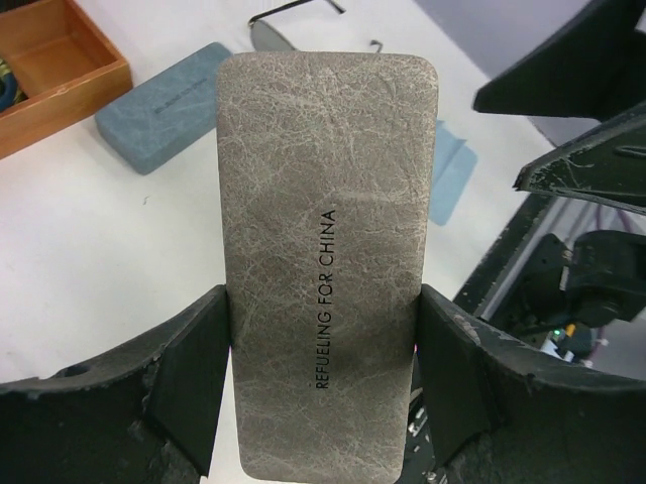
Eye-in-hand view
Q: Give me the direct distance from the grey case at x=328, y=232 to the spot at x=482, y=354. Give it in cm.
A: 5.7 centimeters
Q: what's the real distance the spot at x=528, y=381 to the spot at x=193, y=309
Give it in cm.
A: 8.7 centimeters
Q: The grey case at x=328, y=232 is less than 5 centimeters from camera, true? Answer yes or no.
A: No
